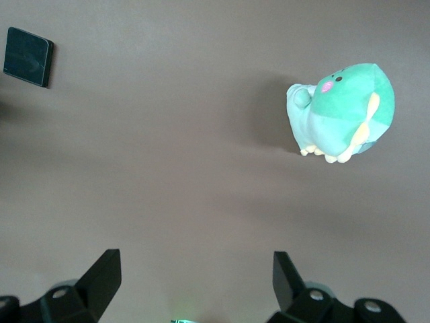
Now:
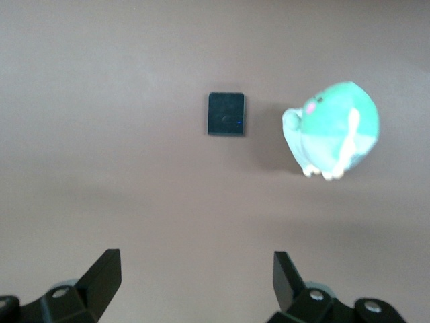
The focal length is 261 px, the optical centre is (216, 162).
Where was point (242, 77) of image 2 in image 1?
[250, 42]
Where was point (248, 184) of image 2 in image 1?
[242, 158]
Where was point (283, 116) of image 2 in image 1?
[288, 91]
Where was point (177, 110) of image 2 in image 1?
[174, 70]
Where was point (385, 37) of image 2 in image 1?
[405, 17]
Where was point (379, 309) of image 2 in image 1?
on the gripper
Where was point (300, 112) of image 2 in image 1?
[312, 89]
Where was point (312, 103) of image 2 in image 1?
[329, 82]
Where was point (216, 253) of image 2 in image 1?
[201, 224]
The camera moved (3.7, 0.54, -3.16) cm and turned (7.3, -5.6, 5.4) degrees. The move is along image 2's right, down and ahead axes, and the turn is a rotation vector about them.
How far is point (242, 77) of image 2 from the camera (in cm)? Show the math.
Match in image 1: (250, 42)
Lens distortion: small
Without the rotation = (250, 42) rotated by (-7.3, 5.6, -5.4) degrees = (264, 75)
Shift in x = 264 - 242 = 22 px
Pixels from centre = 264 - 216 = 48 px
Depth = (focal length × move right - pixels from centre × move ahead) / shift = (261 × 3.7 - 48 × (-3.16)) / 22 = (965.7 - (-151.68)) / 22 = 1117.38 / 22 = 50.8 cm
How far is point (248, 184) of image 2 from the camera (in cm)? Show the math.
Match in image 1: (242, 158)
Lens distortion: small
Without the rotation = (242, 158) rotated by (-7.3, 5.6, -5.4) degrees = (269, 188)
Shift in x = 269 - 248 = 21 px
Pixels from centre = 269 - 216 = 53 px
Depth = (focal length × move right - pixels from centre × move ahead) / shift = (261 × 3.7 - 53 × (-3.16)) / 21 = (965.7 - (-167.48)) / 21 = 1133.18 / 21 = 54.0 cm
